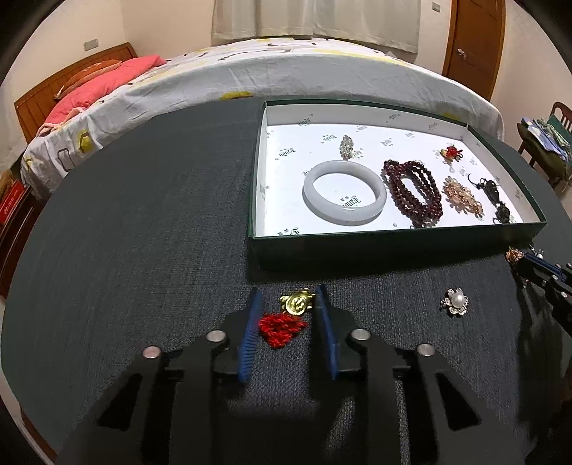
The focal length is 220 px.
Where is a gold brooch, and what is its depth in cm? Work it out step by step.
Position in the image: (300, 300)
Edges: (294, 292), (302, 314)
Span in pixels = √((302 - 294)² + (314 - 292)²) = 23 px
Actual span ≈ 1.4 cm
Depth = focal length × actual span / span in pixels = 220 × 1.4 / 23 = 13.4 cm
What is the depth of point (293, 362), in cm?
10.6
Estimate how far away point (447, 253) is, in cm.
14.0
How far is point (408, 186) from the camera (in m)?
0.183
